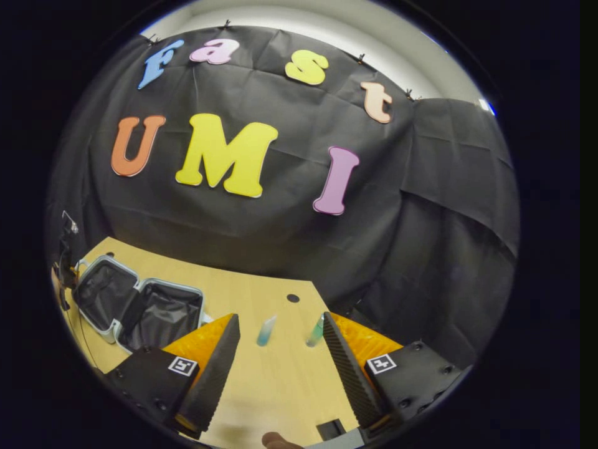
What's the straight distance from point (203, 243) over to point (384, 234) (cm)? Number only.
89.0
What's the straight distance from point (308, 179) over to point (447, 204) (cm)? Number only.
69.2
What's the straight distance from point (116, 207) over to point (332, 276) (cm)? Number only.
112.0
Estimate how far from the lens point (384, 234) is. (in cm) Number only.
102.5
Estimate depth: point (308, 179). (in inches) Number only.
31.6
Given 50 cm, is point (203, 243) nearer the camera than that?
No.
